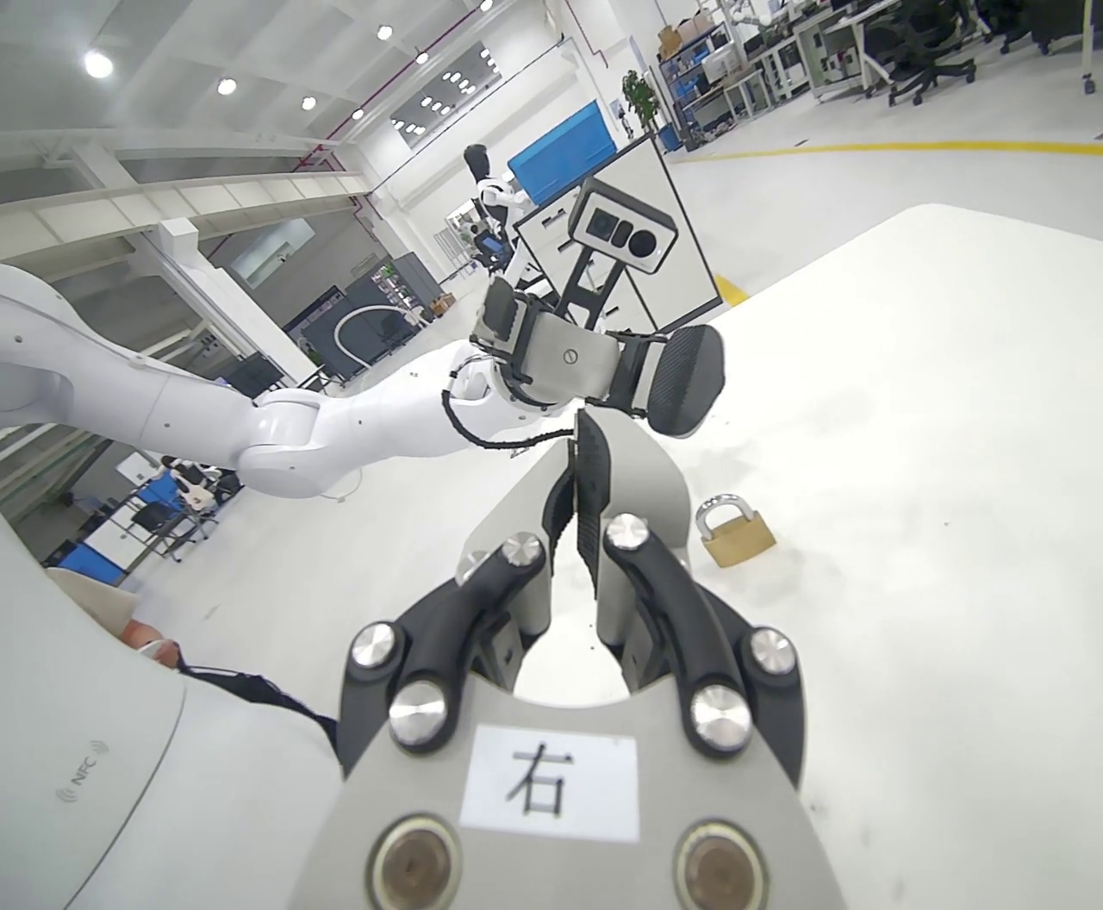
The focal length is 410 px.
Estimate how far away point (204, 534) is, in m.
4.622
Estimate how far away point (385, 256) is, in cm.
641.9
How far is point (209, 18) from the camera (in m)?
2.979
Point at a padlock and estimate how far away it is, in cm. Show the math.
Location: (733, 533)
Endpoints: (703, 545), (757, 512)
Size in pixels = √((757 - 703)² + (545 - 512)²) = 63 px
Physical size ≈ 4.3 cm
Depth = focal length × physical size / size in pixels = 410 × 4.3 / 63 = 28.0 cm
